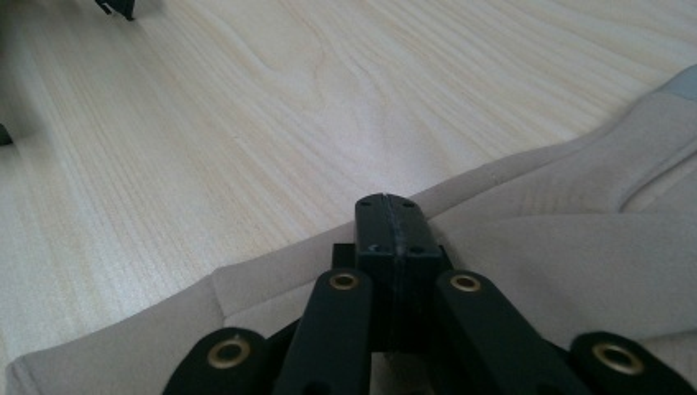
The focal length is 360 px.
### How much distance separates the camera from the point at (424, 198)? [centimeters]
10.5cm

### Depth of the point at (396, 145) from the viewer? [centimeters]
13.4cm

### the point at (257, 288) further than 6.2cm from cam
Write 1 for yes and 0 for no.
1

